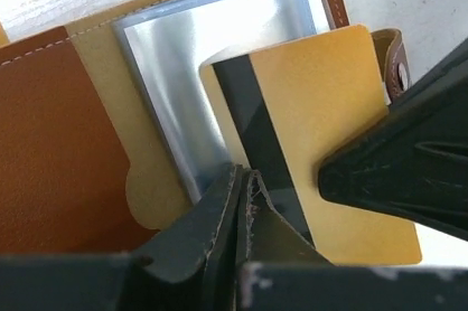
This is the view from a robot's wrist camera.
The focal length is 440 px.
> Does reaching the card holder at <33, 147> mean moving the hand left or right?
Left.
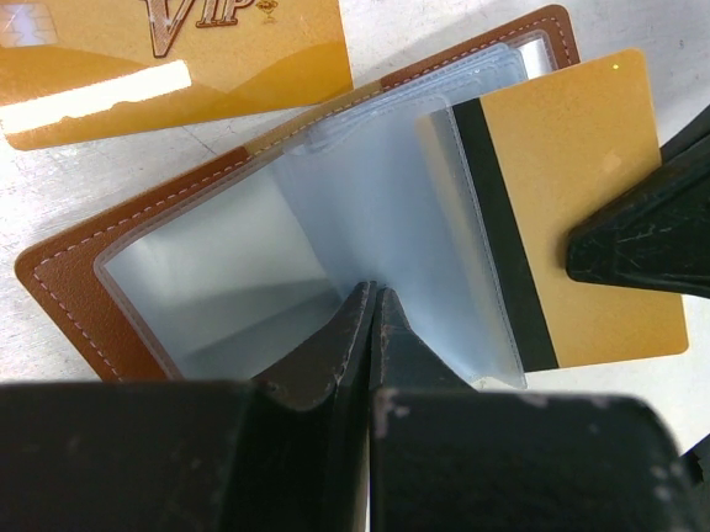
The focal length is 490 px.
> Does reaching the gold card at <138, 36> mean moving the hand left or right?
Left.
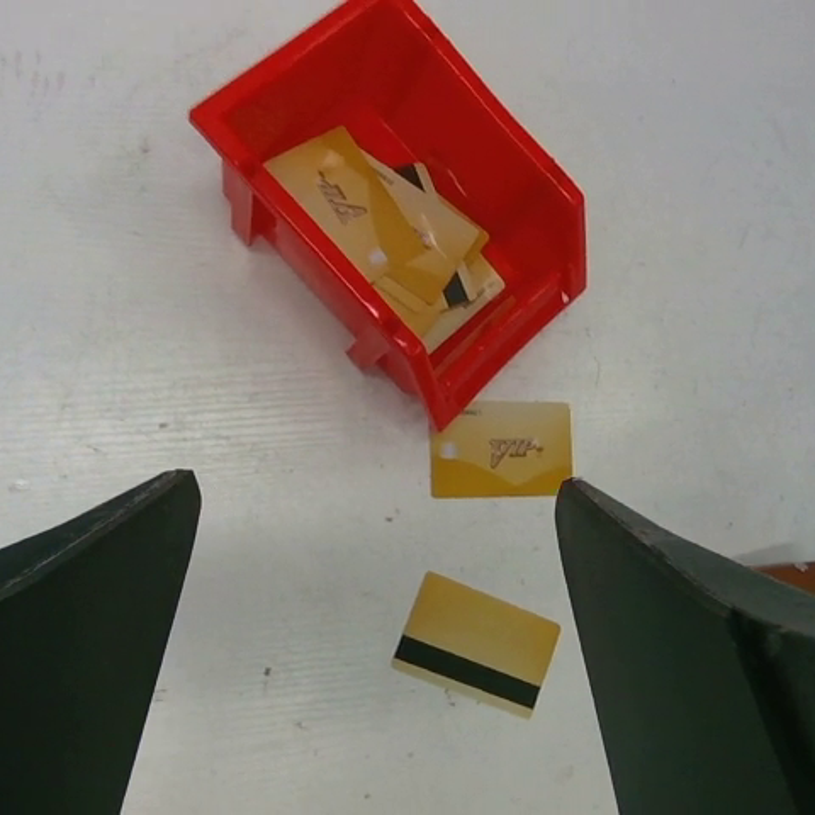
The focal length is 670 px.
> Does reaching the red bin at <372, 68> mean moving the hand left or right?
Left.
